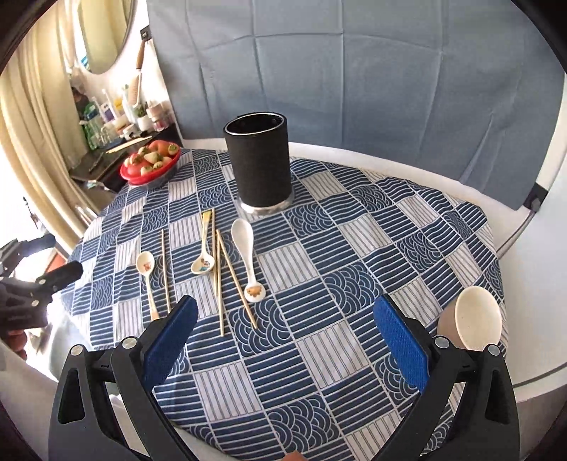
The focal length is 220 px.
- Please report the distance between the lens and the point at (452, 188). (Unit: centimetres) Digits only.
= 42.2
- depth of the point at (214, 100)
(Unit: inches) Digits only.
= 20.9
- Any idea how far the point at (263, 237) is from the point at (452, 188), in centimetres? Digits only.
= 48.3
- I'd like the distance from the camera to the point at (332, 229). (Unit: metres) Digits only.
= 0.368
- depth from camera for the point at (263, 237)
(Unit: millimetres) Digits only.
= 371
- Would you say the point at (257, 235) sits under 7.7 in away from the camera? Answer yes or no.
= No
